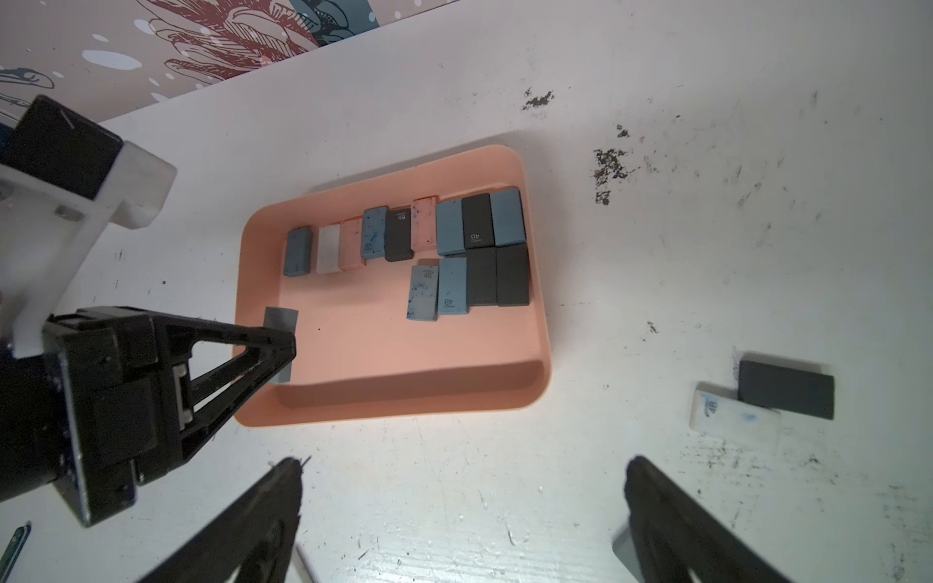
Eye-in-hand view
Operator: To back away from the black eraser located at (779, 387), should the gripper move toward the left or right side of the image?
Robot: Left
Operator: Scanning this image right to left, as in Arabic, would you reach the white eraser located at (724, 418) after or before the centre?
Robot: Before
